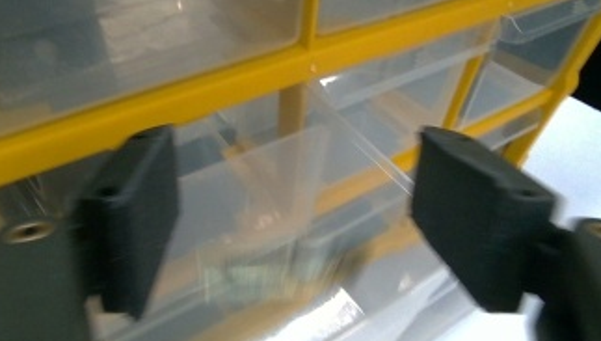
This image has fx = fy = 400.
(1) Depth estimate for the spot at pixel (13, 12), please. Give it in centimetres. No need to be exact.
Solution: 10 cm.
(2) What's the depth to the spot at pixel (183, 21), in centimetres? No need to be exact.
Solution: 13 cm.
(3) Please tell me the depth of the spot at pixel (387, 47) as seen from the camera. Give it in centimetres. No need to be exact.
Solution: 18 cm.
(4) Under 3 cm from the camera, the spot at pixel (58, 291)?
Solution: Nope.
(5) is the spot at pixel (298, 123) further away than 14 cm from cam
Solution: Yep.
